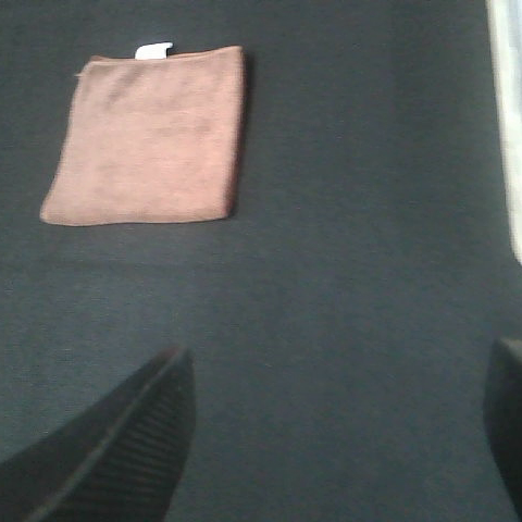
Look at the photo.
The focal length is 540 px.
Operator: The reddish-brown towel at pixel x=150, y=147: how far in front of the fingers, along the direction the hand points (cm)? Roughly is fine.
Robot: 39 cm.
Operator: Figure out whether the reddish-brown towel at pixel x=150, y=147 lies left or right of the hand.
Robot: Left.
